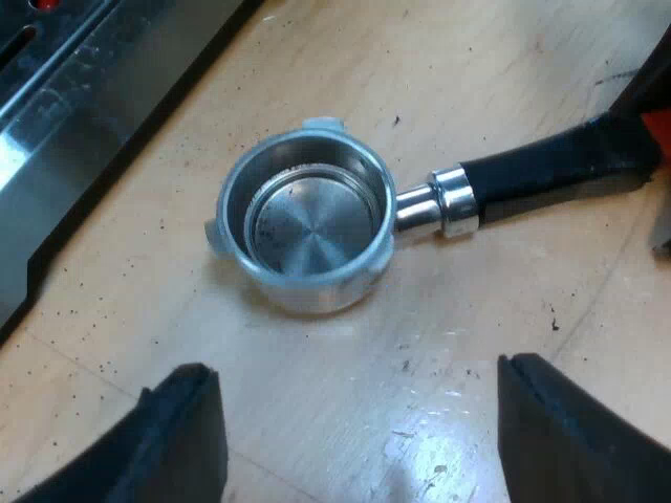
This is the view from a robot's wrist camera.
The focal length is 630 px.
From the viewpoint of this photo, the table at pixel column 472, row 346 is 23.0 centimetres away.
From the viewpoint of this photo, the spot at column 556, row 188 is 22.8 centimetres away.
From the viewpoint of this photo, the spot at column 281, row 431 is 21.7 centimetres away.
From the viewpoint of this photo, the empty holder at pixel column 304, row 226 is 22.2 centimetres away.
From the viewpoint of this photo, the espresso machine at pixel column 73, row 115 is 20.7 centimetres away.
